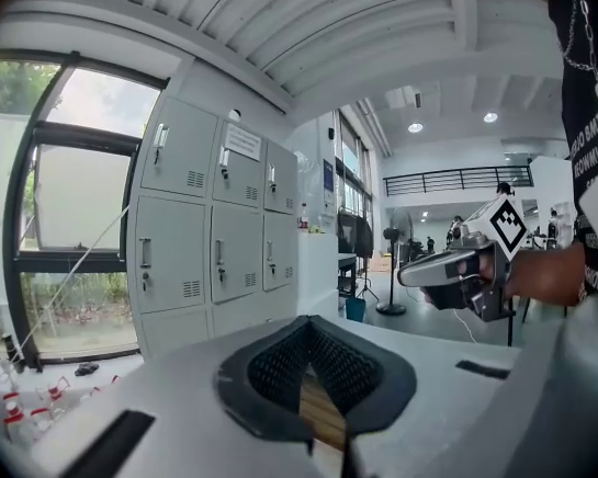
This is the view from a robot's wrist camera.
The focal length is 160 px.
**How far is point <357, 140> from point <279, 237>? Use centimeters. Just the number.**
539.7

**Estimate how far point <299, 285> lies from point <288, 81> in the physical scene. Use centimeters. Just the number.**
208.2

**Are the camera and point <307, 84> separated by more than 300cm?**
nope

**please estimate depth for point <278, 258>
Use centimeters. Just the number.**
99.2

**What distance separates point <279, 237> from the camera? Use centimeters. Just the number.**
99.9

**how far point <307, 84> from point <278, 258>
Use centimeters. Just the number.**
190.9

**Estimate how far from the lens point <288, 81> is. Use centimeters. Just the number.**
141.4

